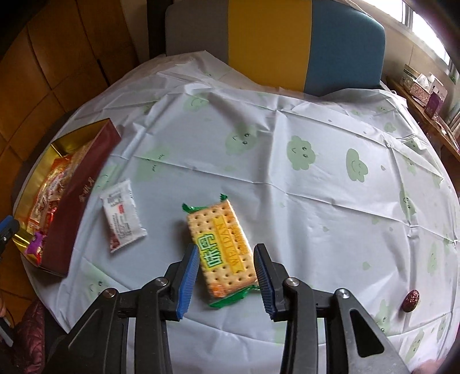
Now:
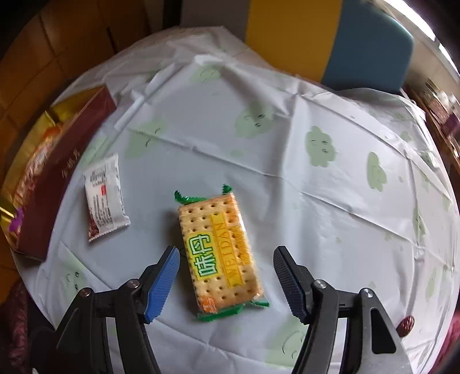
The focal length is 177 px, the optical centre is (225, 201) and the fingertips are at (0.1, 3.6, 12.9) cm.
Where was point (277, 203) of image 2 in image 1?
[267, 204]
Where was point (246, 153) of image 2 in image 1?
[237, 167]
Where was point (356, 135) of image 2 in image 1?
[334, 136]
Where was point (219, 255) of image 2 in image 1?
[222, 249]
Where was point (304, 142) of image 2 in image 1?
[285, 151]
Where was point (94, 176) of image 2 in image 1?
[111, 198]
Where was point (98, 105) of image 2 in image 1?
[103, 137]
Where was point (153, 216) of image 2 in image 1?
[166, 226]
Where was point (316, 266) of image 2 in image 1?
[308, 252]
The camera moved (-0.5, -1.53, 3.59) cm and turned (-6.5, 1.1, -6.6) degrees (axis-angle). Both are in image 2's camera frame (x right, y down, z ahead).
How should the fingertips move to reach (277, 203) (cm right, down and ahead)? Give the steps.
Match in image 1: (267, 204)
Lens distortion: small
Without the rotation = (267, 204) rotated by (6.5, -1.1, 6.6) degrees = (264, 189)
Shift in y = 189 - 203 = -14 px
Pixels from centre = 189 - 201 = -12 px
Depth = (focal length * move down - pixels from centre * move ahead) / shift = (177 * (-1.53) - (-12) * 3.59) / (-14) = (-270.81 - (-43.08)) / (-14) = -227.73 / (-14) = 16.3 cm
Right of the camera ≈ 4.9 cm
Down from the camera ≈ 0.3 cm
From the fingertips = (right, down, depth) - fingertips = (4.9, 0.3, 16.3) - (0.1, 3.6, 12.9) = (4.8, -3.3, 3.4) cm
Between the fingers? no
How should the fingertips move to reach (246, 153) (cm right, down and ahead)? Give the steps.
Match in image 1: (237, 167)
Lens distortion: small
Without the rotation = (237, 167) rotated by (6.5, -1.1, 6.6) degrees = (239, 147)
Shift in x = 239 - 246 = -7 px, too small to triangulate
Depth ≈ 18.2 cm
Right of the camera = (x - centre x) * depth / focal length = (246 - 225) * 18.2 / 177 = 2.2 cm
Down from the camera = (y - centre y) * depth / focal length = (153 - 201) * 18.2 / 177 = -4.9 cm
From the fingertips = (right, down, depth) - fingertips = (2.2, -4.9, 18.2) - (0.1, 3.6, 12.9) = (2.1, -8.5, 5.3) cm
Between the fingers? no
